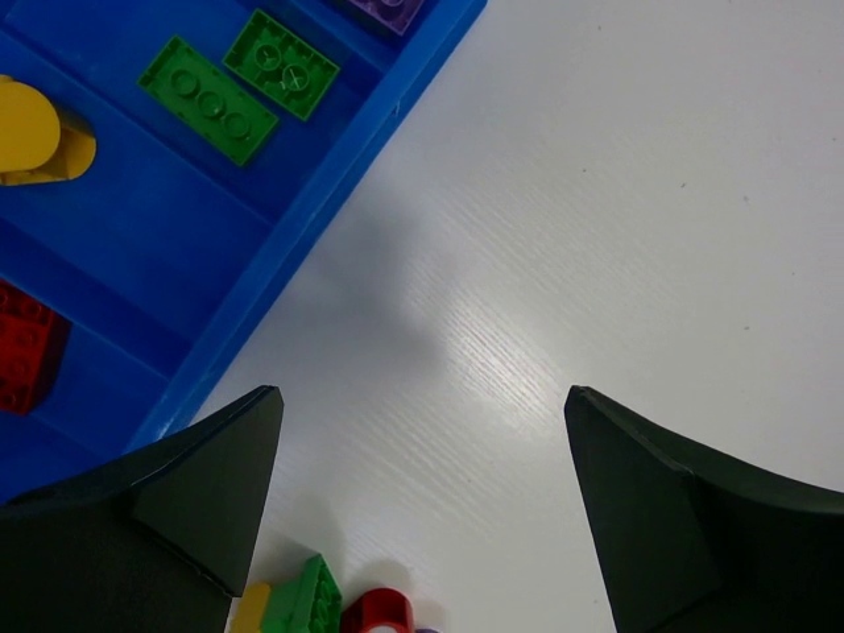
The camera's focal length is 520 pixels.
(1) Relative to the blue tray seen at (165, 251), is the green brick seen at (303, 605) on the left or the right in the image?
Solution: right
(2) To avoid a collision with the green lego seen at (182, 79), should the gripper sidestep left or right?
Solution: right
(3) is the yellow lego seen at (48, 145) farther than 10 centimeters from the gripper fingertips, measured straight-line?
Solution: yes
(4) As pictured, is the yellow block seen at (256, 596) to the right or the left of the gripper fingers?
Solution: left
